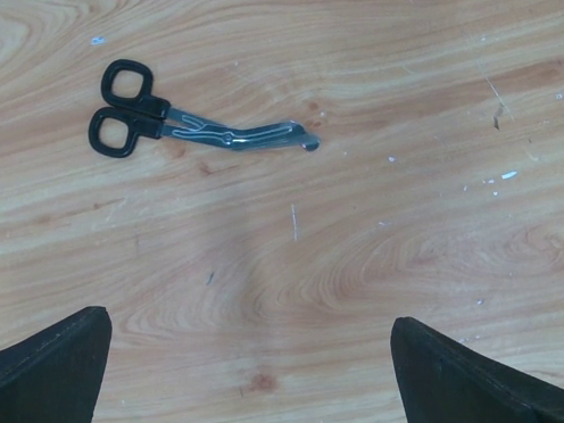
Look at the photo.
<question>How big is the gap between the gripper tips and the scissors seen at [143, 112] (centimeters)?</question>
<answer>21.0</answer>
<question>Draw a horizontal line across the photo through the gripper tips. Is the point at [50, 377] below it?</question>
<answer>yes</answer>
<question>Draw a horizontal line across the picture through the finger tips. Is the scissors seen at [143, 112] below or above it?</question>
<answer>above</answer>
